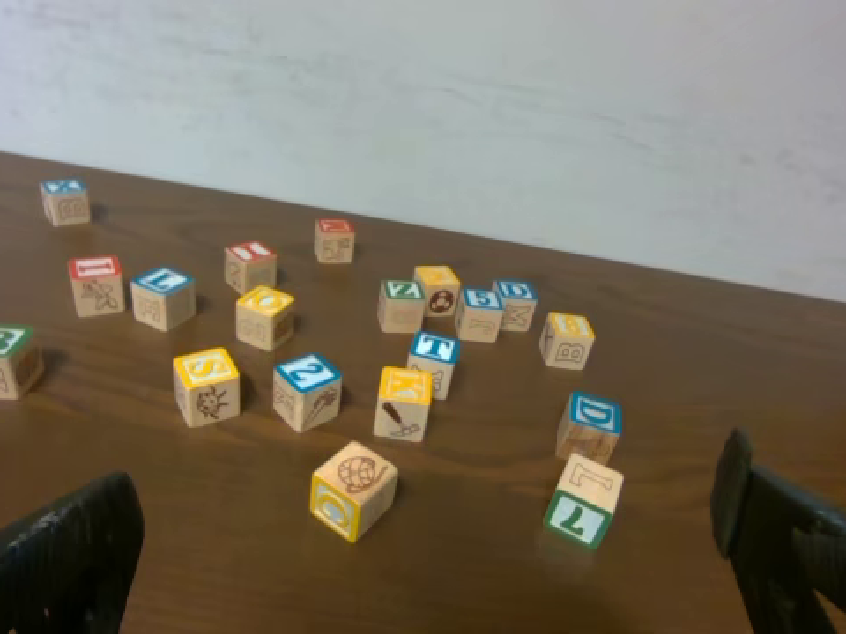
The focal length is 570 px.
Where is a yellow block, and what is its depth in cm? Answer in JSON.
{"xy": [207, 367], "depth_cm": 32.3}
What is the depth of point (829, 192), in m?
0.574
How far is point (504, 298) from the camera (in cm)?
44.9
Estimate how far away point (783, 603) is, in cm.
8.2
